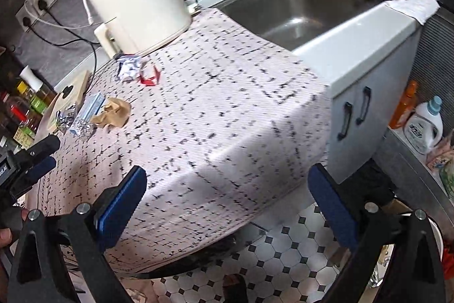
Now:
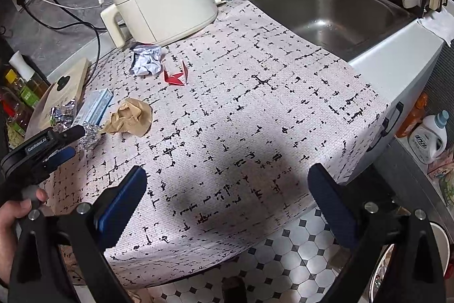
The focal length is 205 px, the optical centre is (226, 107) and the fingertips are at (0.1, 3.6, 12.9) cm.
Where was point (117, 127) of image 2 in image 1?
[101, 119]
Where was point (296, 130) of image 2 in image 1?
[231, 114]
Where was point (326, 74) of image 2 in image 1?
[266, 64]
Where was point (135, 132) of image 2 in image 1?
[116, 124]
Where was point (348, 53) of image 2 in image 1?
[295, 43]
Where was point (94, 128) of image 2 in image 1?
[88, 124]
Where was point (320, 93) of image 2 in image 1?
[257, 81]
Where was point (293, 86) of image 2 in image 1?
[235, 77]
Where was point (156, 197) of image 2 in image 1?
[124, 171]
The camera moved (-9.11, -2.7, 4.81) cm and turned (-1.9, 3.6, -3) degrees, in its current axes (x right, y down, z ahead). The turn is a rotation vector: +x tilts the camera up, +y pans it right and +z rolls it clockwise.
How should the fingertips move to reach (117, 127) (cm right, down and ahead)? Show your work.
Same point in image 1: (101, 119)
Lens distortion: too large to triangulate
Depth by eye ≈ 25.6 cm
Right of the camera ≈ -15.2 cm
Down from the camera ≈ 2.8 cm
From the fingertips = (right, down, depth) - fingertips = (-15.2, 2.8, 25.6) - (0.1, 3.6, 12.9) = (-15.3, -0.8, 12.7) cm
Between the fingers? no
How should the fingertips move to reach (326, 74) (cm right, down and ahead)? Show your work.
Same point in image 1: (266, 64)
Lens distortion: too large to triangulate
Depth by eye ≈ 25.3 cm
Right of the camera ≈ 13.7 cm
Down from the camera ≈ -4.5 cm
From the fingertips = (right, down, depth) - fingertips = (13.7, -4.5, 25.3) - (0.1, 3.6, 12.9) = (13.6, -8.1, 12.4) cm
Between the fingers? no
